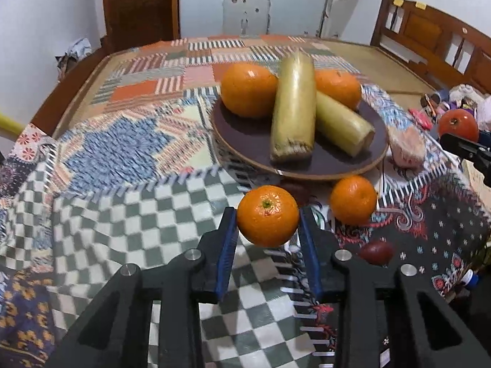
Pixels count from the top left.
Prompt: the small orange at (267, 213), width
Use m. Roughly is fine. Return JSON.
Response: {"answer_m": 0.03}

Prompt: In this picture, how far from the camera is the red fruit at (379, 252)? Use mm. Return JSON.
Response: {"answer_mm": 132}

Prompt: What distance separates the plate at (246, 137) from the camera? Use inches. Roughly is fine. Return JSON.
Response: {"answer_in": 8}

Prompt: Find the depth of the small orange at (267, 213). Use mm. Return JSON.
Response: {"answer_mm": 105}

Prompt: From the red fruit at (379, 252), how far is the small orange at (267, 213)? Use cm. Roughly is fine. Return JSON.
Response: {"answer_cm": 9}

